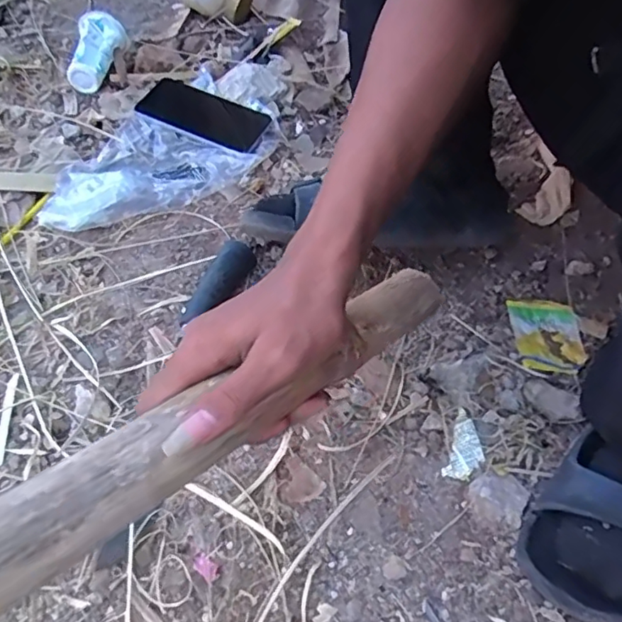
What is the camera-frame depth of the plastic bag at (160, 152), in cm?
66.9
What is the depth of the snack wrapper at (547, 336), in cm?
49.0
